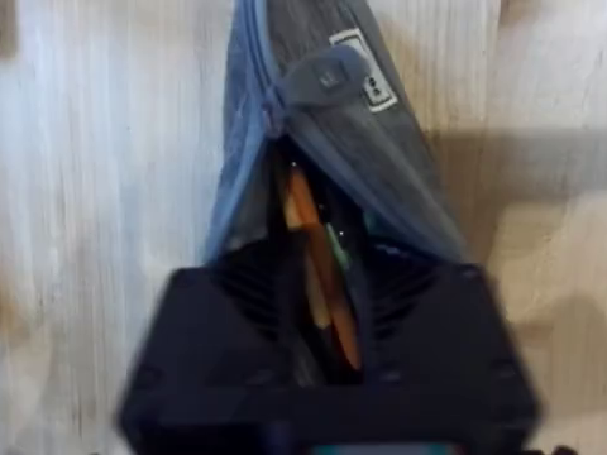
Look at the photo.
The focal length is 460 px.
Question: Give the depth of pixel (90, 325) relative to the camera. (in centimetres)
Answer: 31.3 cm

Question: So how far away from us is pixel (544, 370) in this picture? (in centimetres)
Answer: 24.5 cm

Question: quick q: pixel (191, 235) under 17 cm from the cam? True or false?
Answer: false

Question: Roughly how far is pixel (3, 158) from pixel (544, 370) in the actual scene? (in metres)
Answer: 0.352 m

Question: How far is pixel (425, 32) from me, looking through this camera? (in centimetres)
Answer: 23.0 cm

